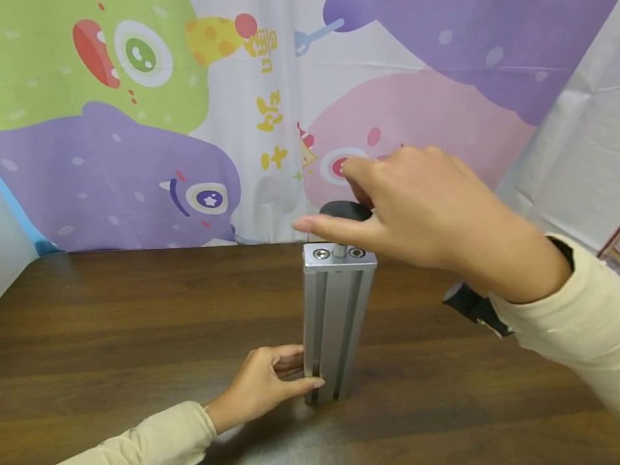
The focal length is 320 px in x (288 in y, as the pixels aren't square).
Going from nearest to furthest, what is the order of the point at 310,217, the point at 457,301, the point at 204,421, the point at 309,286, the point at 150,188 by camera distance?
the point at 310,217 → the point at 457,301 → the point at 309,286 → the point at 204,421 → the point at 150,188

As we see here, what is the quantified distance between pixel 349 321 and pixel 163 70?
16.70 inches

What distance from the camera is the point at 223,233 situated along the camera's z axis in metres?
0.69

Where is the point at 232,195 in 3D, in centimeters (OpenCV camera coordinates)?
(-14.9, -7.8, 63.0)

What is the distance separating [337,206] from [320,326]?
14.5 centimetres

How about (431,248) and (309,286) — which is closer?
(431,248)

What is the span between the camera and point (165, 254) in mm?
707

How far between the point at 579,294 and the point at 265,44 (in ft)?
1.58

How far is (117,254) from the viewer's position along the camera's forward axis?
70.6 cm

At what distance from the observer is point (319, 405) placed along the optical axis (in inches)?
17.95

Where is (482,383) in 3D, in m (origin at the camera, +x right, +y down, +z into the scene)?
(0.262, 0.255, 0.482)

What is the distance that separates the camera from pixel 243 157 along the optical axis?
568mm

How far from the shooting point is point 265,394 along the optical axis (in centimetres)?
36.3

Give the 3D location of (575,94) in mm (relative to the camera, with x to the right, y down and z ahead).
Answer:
(398, -230, 470)

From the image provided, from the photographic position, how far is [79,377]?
48.2cm

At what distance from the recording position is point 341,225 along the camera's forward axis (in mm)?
211

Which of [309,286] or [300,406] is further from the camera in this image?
[300,406]

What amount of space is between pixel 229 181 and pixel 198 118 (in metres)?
0.14

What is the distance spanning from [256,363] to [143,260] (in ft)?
1.41

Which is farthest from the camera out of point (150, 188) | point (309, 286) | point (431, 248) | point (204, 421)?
point (150, 188)

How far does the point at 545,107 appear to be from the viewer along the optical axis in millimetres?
508

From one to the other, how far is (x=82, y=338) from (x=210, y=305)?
0.20 meters
